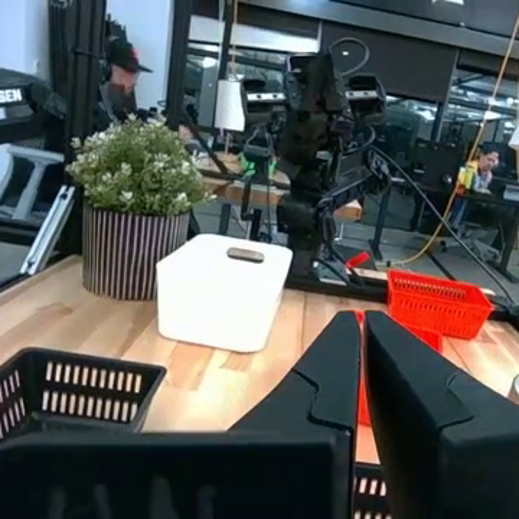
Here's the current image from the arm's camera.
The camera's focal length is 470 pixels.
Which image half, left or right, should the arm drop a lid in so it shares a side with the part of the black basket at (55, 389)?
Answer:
Left.
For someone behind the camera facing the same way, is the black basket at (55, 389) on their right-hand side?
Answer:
No.
